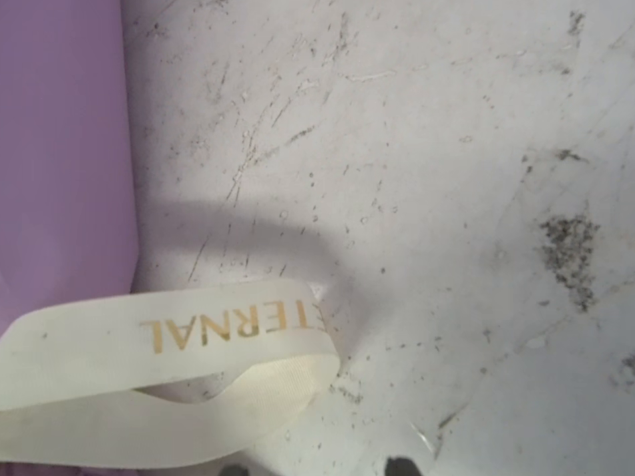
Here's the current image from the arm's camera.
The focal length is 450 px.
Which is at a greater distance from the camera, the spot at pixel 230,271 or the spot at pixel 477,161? The spot at pixel 230,271.
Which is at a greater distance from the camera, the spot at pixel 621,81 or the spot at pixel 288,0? The spot at pixel 288,0.
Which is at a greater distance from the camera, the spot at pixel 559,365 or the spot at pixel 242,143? The spot at pixel 242,143.
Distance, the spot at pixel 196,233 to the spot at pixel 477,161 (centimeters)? Roughly 12.0 centimeters.
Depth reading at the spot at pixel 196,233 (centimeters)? Roughly 20.0 centimeters.
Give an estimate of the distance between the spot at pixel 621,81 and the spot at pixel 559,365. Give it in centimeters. Roughly 8.4 centimeters.
